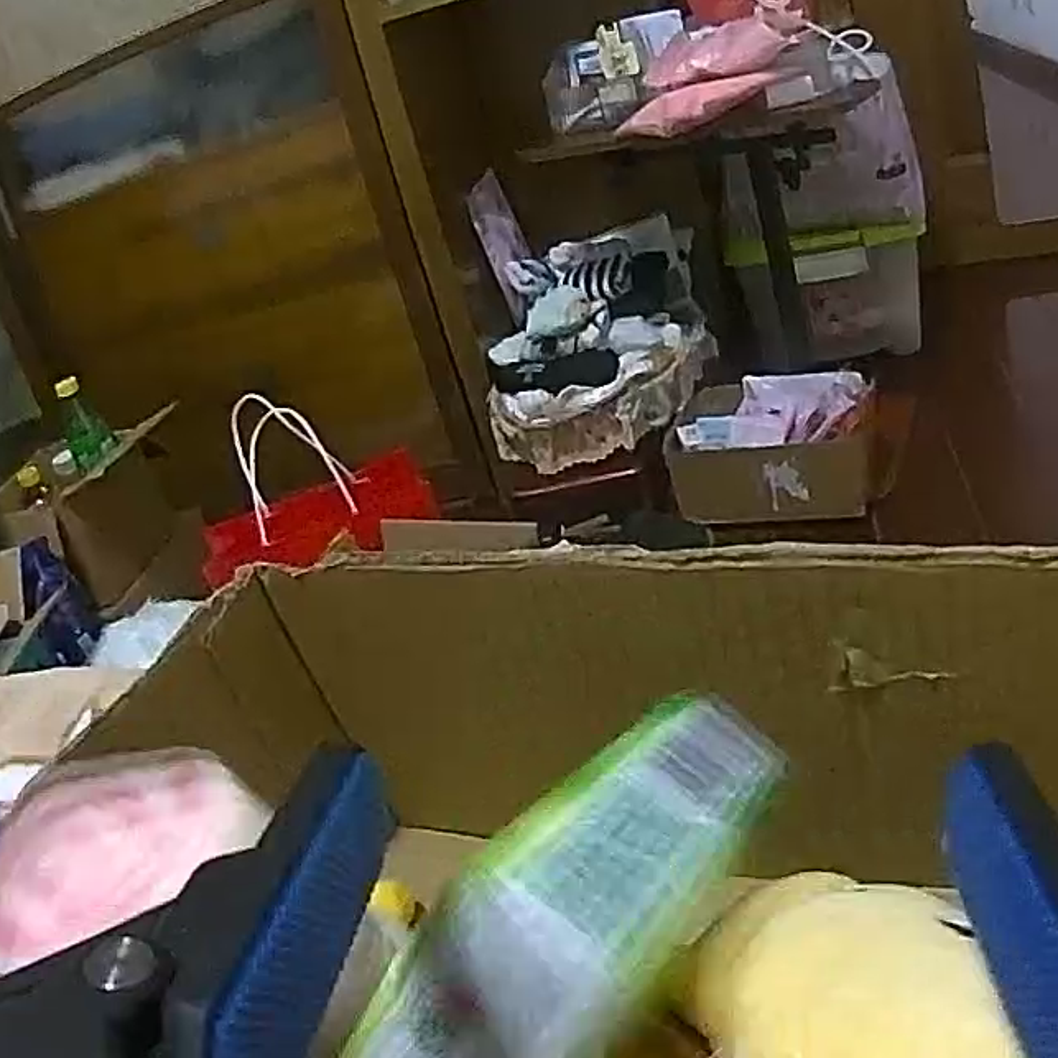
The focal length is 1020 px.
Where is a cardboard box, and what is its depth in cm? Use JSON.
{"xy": [765, 484], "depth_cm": 119.1}
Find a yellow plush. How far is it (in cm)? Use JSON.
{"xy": [848, 1004], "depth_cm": 12.0}
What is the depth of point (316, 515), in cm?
90.6
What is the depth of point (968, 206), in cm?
178.3
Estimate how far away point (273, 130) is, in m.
1.273
